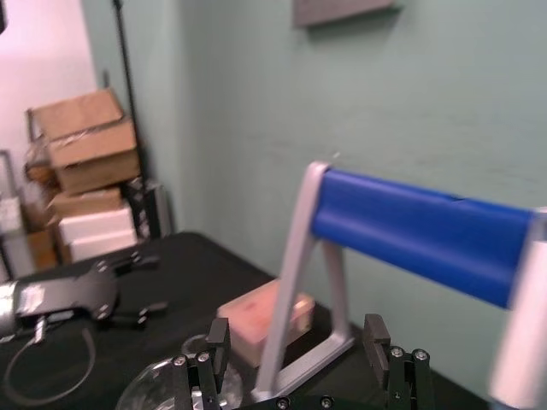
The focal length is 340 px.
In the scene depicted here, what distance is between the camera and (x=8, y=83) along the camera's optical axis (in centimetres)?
199.8

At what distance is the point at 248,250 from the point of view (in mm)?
1250

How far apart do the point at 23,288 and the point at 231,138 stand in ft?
2.815

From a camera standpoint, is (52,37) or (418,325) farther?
(52,37)

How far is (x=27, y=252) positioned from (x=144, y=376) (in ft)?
3.684

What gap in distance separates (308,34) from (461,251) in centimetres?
70.5

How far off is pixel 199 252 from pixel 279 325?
431 mm

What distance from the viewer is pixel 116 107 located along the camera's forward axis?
1.633 meters

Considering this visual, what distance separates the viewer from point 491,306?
0.615 meters

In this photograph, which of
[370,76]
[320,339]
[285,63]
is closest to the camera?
[320,339]

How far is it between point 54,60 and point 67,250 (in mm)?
1304

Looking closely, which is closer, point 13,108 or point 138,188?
point 138,188

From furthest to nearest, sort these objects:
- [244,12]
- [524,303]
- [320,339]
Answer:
[244,12]
[320,339]
[524,303]

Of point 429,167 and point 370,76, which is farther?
point 370,76

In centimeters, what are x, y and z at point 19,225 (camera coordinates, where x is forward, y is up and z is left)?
(110.0, -5.1, 85.1)

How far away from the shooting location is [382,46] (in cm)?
66.2

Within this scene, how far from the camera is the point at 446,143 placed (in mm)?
615

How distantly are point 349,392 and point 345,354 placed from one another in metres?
0.063

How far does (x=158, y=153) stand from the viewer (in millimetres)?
1692

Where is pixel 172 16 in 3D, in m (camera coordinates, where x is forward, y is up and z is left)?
(1.259, 0.732, 0.395)

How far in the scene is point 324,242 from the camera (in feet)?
1.293

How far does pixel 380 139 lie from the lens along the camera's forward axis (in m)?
0.716

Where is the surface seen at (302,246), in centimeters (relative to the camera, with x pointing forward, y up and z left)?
(35.0, -3.7, -2.7)
